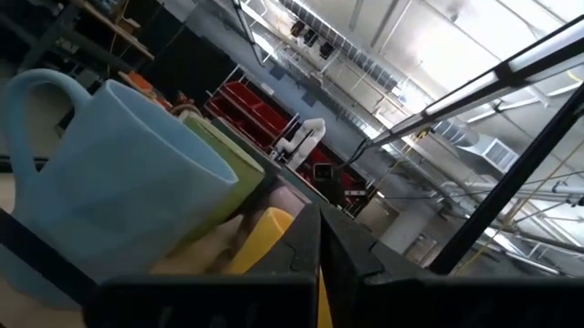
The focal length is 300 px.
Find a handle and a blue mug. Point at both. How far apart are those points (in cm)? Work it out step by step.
Handle: pixel (33, 77), depth ≈ 14.9 cm
Blue mug: pixel (132, 182), depth ≈ 14.3 cm
Difference in the image plane ≈ 7.6 cm
Depth difference = 14.9 - 14.3 = 0.6 cm
Distance = √(difference in the image plane² + depth difference²) = √(7.6² + 0.6²) = 7.6 cm
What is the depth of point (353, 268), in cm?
6.3
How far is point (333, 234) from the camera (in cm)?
7.9
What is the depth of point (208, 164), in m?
0.207
